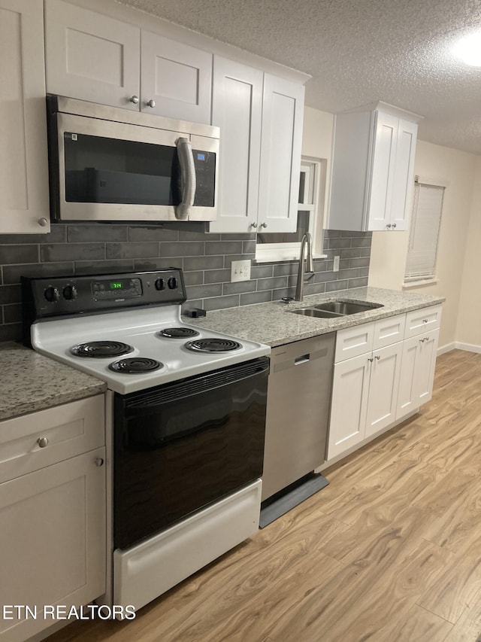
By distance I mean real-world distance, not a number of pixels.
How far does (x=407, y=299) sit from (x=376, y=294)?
10.4 inches

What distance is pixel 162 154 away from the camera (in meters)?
2.07

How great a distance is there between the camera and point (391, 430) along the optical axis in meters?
3.65

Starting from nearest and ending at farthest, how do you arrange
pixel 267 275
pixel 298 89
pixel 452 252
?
pixel 298 89
pixel 267 275
pixel 452 252

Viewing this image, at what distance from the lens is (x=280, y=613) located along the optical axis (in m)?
1.94

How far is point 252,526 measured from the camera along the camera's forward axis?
2.29m

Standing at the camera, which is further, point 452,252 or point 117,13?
point 452,252

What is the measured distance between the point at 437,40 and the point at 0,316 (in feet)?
7.05

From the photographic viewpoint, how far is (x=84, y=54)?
1.82 m

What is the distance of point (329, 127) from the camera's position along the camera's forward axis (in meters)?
3.58

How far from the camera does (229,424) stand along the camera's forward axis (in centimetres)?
204

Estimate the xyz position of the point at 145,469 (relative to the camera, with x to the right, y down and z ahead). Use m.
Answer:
(-0.33, 0.51, 1.76)

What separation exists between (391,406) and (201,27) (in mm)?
2501

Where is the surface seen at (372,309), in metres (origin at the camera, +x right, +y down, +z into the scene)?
(0.84, -0.07, 3.22)

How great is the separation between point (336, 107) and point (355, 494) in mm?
2457

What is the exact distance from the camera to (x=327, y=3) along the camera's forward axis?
1.84 metres

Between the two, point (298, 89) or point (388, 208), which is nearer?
point (298, 89)

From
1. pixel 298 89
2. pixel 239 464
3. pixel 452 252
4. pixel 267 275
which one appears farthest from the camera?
pixel 452 252

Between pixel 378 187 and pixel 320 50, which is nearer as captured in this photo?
pixel 320 50

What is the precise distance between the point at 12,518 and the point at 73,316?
0.86 meters

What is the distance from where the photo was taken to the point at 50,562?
1.63m

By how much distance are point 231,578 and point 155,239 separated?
1575 millimetres

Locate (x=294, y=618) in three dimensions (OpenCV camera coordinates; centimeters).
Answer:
(21, 113, 192)
